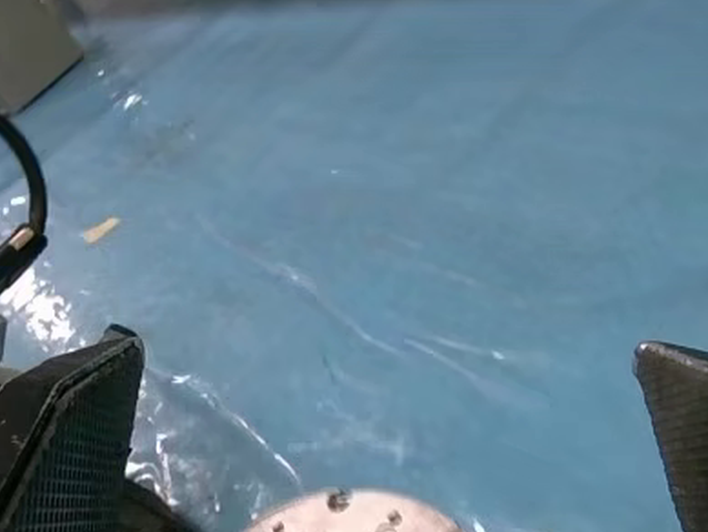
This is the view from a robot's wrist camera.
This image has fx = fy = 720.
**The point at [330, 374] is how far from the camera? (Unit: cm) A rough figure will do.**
26 cm

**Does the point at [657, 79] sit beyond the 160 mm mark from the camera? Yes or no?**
yes

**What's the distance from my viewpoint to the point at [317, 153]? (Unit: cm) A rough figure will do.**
38 cm

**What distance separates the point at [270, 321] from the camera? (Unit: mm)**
295 mm

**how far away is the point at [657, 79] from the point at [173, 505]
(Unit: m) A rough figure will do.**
0.25 m

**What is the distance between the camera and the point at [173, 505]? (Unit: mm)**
247 mm

